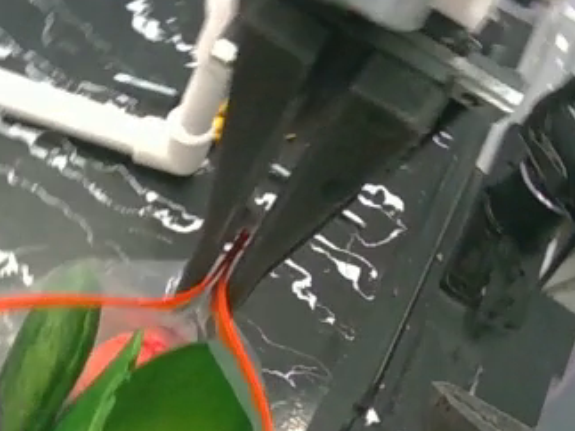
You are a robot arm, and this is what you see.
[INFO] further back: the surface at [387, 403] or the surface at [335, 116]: The surface at [387, 403]
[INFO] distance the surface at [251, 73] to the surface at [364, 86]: 32 millimeters
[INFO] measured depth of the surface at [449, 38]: 199 millimeters
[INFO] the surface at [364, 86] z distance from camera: 198 millimeters
